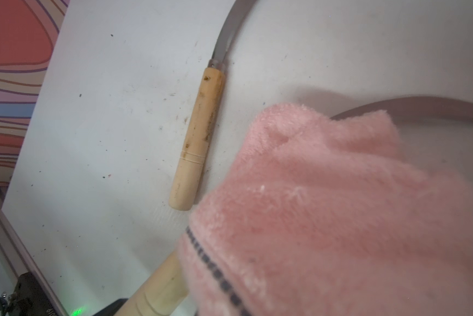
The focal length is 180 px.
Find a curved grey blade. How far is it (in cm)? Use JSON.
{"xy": [422, 107], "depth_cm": 12.9}
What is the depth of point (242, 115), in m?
0.179
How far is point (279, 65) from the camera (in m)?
0.168
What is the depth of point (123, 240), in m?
0.225
